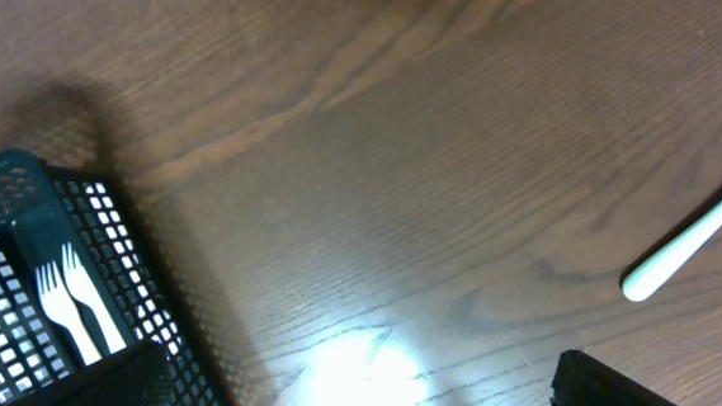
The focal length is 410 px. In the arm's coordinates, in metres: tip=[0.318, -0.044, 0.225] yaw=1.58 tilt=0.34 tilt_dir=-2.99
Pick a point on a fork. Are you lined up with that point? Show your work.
Fork: pixel (55, 300)
Spot straight below the gripper: (374, 242)
Gap right in the image ~ -0.264 m
Gap up in the image ~ -0.050 m
Image right, in the arm's axes = (cos(yaw), sin(yaw)) = (cos(1.58), sin(1.58)) = (-0.009, 1.000)
Image up, in the arm's axes = (-sin(yaw), cos(yaw)) = (-1.000, -0.009)
Move = gap right * image right + gap up * image up = -0.264 * (-0.009, 1.000) + (-0.050) * (-1.000, -0.009) = (0.052, -0.264) m
Goal = tip + move = (0.318, -0.044) + (0.052, -0.264) = (0.370, -0.308) m
Length of the move = sqrt(0.052**2 + (-0.264)**2) = 0.269 m
Lined up (within 0.02 m)? 0.269 >= 0.02, so no
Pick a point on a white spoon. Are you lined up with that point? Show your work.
White spoon: pixel (656, 270)
Spot straight below the gripper: (374, 242)
Gap right in the image ~ 0.218 m
Gap up in the image ~ -0.019 m
Image right, in the arm's axes = (cos(yaw), sin(yaw)) = (cos(1.58), sin(1.58)) = (-0.009, 1.000)
Image up, in the arm's axes = (-sin(yaw), cos(yaw)) = (-1.000, -0.009)
Move = gap right * image right + gap up * image up = 0.218 * (-0.009, 1.000) + (-0.019) * (-1.000, -0.009) = (0.017, 0.218) m
Goal = tip + move = (0.318, -0.044) + (0.017, 0.218) = (0.335, 0.174) m
Length of the move = sqrt(0.017**2 + 0.218**2) = 0.219 m
Lined up (within 0.02 m)? 0.219 >= 0.02, so no
